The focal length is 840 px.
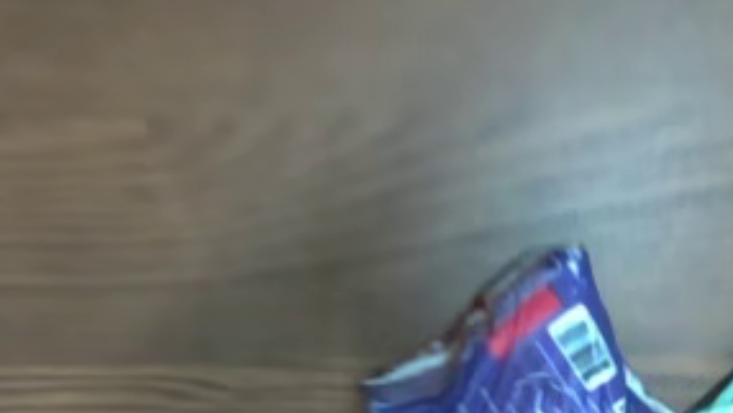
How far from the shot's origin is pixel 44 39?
44.0 cm

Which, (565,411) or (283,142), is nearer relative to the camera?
(565,411)

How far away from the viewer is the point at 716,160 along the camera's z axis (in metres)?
0.40

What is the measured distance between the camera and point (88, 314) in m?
0.43

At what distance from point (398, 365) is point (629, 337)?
0.375 ft

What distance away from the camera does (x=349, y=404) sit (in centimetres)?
41.0

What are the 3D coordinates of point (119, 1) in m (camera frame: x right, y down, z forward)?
(-0.120, -0.100, 0.437)

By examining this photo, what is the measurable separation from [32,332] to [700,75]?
35.4 centimetres

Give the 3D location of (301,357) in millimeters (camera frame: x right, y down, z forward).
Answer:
(-31, 75, 414)

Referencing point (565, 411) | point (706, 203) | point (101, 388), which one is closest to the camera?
point (565, 411)

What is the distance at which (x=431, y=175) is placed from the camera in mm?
412

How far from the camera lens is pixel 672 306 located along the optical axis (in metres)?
0.39

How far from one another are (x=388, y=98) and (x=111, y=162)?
0.14 m

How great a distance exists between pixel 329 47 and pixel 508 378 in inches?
7.34

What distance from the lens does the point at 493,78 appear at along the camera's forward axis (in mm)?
411

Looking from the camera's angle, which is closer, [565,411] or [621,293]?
[565,411]

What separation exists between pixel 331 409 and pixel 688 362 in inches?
6.97

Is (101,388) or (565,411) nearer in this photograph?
(565,411)

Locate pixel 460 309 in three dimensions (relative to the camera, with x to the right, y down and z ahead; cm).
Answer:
(4.7, 5.0, 40.6)

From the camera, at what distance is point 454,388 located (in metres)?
0.35

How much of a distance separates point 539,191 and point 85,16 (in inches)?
9.45

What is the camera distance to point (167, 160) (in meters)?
0.43

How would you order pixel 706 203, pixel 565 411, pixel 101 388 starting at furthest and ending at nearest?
pixel 101 388
pixel 706 203
pixel 565 411
